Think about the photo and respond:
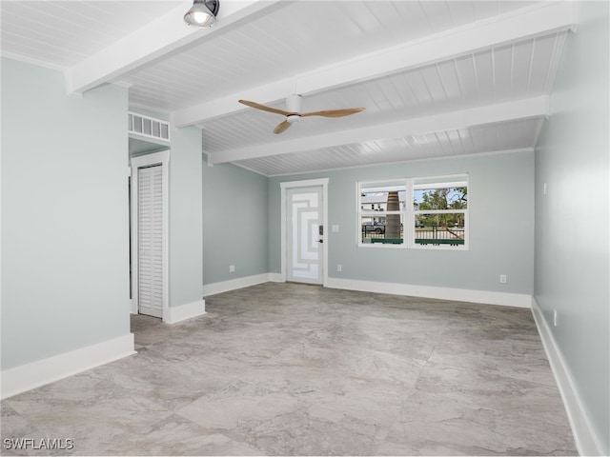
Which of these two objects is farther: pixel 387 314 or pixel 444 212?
pixel 444 212

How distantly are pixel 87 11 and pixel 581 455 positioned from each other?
3.71m

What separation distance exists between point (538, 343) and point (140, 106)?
192 inches

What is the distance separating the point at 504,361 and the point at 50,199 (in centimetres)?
396

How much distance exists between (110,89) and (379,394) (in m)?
3.37

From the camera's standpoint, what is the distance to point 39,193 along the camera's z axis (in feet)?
8.66

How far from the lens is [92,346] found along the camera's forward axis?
2.97 m

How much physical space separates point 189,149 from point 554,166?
3913mm

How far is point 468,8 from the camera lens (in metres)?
2.18

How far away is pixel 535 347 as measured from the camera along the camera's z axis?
3.36 meters

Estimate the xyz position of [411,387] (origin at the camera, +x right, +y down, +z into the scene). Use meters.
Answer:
(0.78, 1.16, 2.56)

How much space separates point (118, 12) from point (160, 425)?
2517 millimetres

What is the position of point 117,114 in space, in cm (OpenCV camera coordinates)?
(-170, -103, 317)

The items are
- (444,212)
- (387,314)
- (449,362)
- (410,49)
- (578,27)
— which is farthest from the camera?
(444,212)

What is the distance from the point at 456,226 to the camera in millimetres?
5605

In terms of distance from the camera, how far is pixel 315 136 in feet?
16.0

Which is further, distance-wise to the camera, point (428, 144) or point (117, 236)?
point (428, 144)

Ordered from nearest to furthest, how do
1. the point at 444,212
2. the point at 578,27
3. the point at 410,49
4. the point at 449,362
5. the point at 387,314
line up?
the point at 578,27 → the point at 410,49 → the point at 449,362 → the point at 387,314 → the point at 444,212

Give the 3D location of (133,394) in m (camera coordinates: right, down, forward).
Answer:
(-1.20, 1.17, 2.46)

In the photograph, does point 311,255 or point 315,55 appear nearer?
point 315,55

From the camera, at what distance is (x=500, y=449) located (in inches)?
72.5

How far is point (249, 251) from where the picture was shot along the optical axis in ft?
22.5

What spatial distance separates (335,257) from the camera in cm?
666
